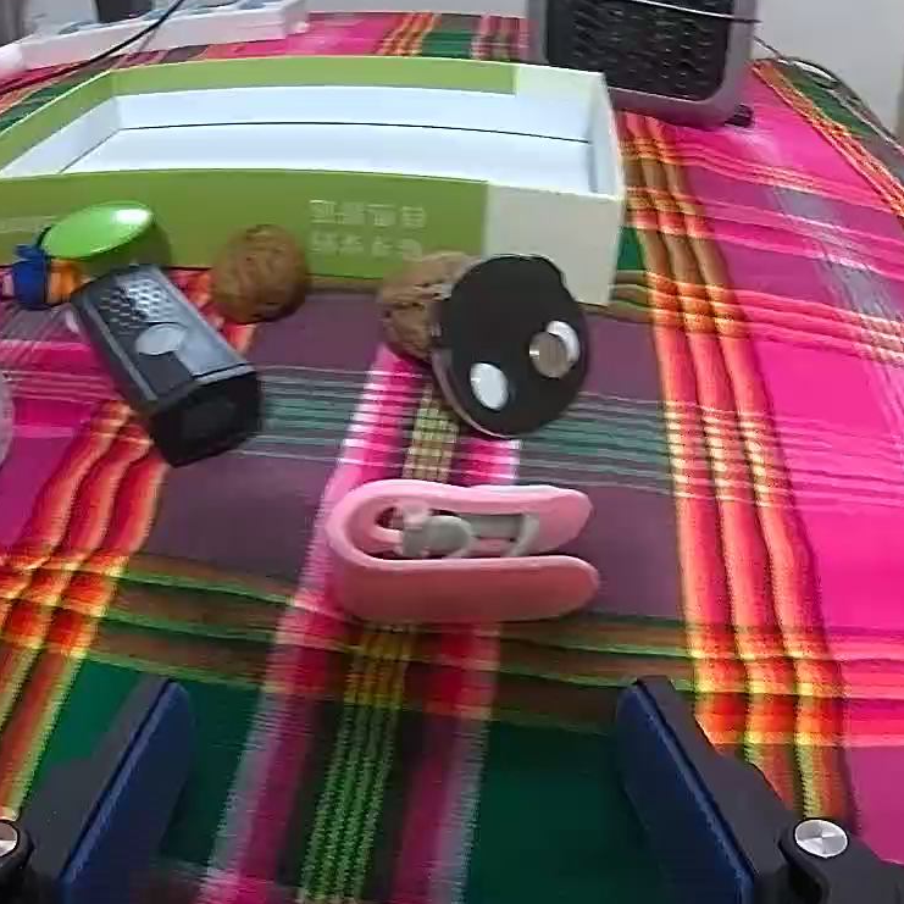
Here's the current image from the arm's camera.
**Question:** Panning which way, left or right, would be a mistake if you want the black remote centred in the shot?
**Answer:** Right.

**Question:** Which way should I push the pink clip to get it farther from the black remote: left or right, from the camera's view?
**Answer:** Right.

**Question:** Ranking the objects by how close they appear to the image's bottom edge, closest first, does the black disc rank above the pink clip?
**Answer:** No.

